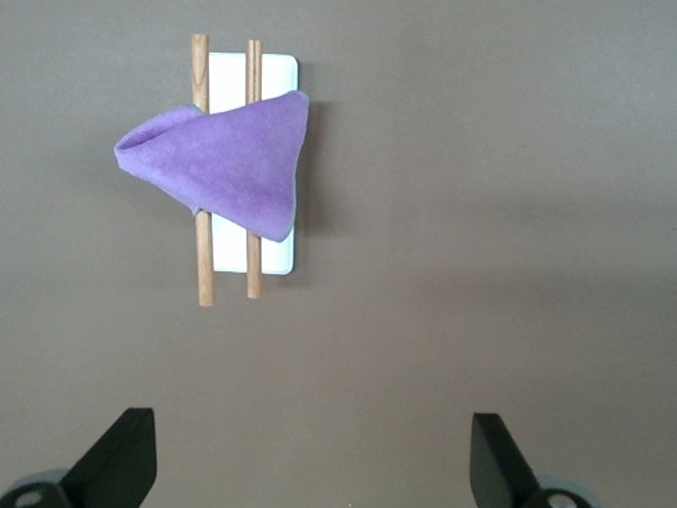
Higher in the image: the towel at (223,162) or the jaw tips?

the towel at (223,162)

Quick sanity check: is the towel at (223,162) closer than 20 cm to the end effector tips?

no

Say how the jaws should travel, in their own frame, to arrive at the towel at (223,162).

left by 9.7 cm, then up by 10.2 cm, then forward by 30.4 cm

